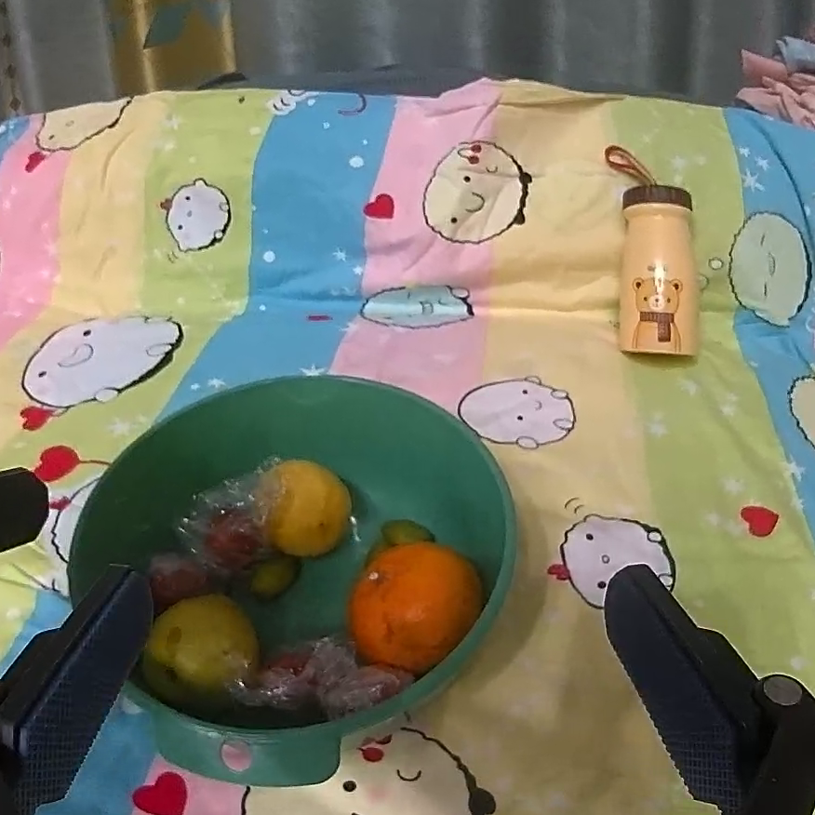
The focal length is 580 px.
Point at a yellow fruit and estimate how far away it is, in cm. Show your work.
Position in the image: (304, 500)
Edges: (299, 460), (315, 556)
Size in the image = √((315 − 299)² + (556 − 460)²) = 97 px
Physical size ≈ 5.2 cm
Distance = focal length × physical size ÷ size in the image = 580 × 5.2 ÷ 97 = 31.1 cm
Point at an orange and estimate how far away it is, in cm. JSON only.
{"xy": [413, 605], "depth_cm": 23.2}
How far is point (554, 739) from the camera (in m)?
0.225
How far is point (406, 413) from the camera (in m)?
0.309
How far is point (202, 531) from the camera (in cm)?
29.9
